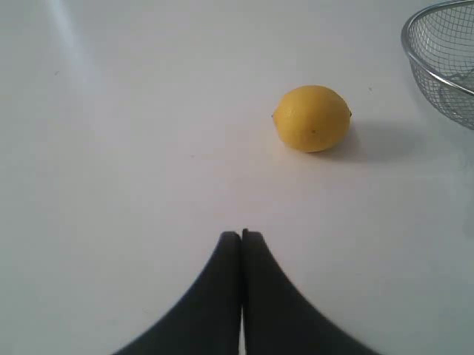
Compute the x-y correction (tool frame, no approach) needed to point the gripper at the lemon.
Right 5.7 cm; up 0.5 cm
